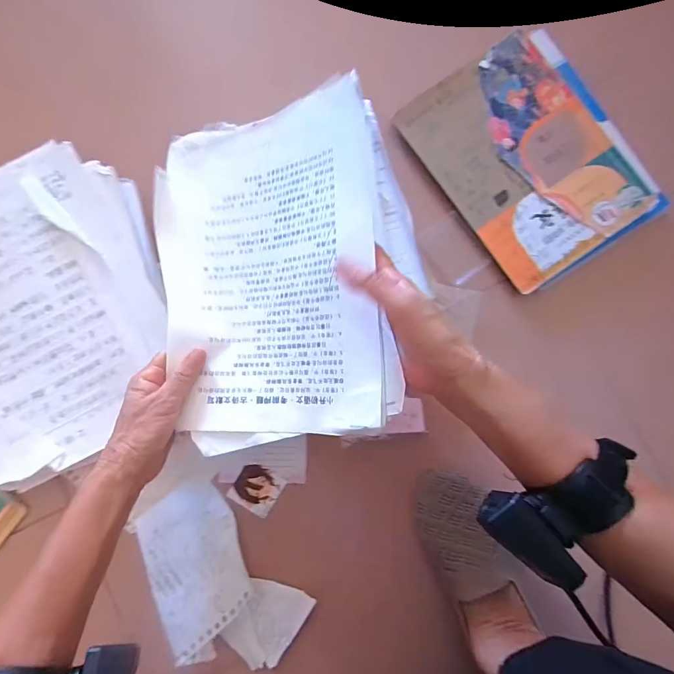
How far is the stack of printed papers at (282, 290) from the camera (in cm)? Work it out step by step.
Endpoints: (340, 75), (337, 436)
Actual size ≈ 32.9 cm
Apparent size = sqrt((340 - 337)^2 + (436 - 75)^2) = 361 px
Focal length ≈ 390 px
Depth = focal length * actual size / apparent size = 390 * 32.9 / 361 = 35.5 cm
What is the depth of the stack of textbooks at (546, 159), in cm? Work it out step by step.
Endpoints: (460, 68), (595, 254)
Actual size ≈ 26.1 cm
Apparent size = sqrt((595 - 460)^2 + (254 - 68)^2) = 230 px
Depth = focal length * actual size / apparent size = 390 * 26.1 / 230 = 44.3 cm
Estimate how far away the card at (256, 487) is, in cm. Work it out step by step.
Endpoints: (236, 477), (276, 502)
Actual size ≈ 5.2 cm
Apparent size = sqrt((276 - 236)^2 + (502 - 477)^2) = 47 px
Depth = focal length * actual size / apparent size = 390 * 5.2 / 47 = 43.1 cm
